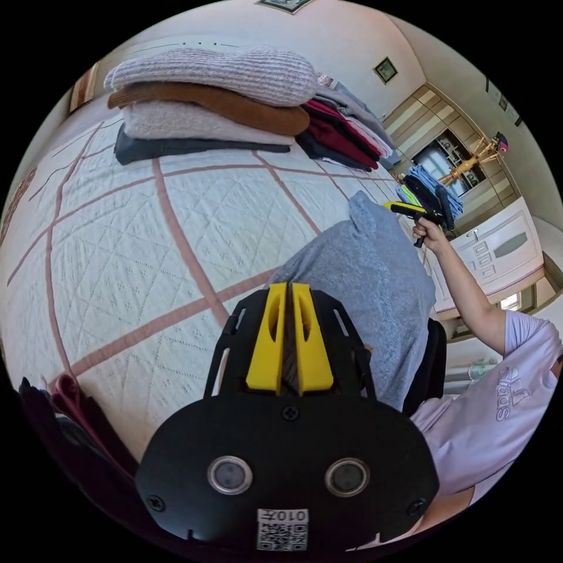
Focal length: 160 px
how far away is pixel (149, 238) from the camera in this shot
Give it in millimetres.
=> Roughly 152 mm from the viewpoint.
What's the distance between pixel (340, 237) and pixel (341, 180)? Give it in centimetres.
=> ~28.4 cm
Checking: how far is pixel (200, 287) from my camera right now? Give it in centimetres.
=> 16.4 cm from the camera.
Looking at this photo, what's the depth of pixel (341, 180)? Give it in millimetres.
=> It's about 417 mm away.
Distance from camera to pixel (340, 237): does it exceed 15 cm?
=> Yes
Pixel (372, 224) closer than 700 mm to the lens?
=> Yes
